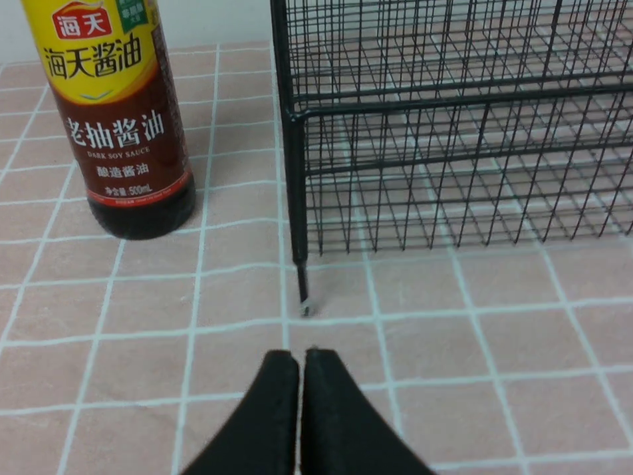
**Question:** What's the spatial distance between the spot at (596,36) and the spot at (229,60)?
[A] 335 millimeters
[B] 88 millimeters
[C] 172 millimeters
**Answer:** [A] 335 millimeters

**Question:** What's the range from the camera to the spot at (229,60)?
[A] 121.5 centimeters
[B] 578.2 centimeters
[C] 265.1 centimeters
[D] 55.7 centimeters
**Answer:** [D] 55.7 centimeters

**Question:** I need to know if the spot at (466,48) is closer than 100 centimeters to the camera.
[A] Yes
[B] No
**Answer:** [A] Yes

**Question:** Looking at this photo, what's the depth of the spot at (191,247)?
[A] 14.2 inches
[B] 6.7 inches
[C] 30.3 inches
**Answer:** [A] 14.2 inches

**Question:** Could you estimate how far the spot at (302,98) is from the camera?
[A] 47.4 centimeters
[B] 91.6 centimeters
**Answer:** [A] 47.4 centimeters

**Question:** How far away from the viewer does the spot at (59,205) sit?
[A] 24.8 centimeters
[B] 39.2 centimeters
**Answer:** [B] 39.2 centimeters

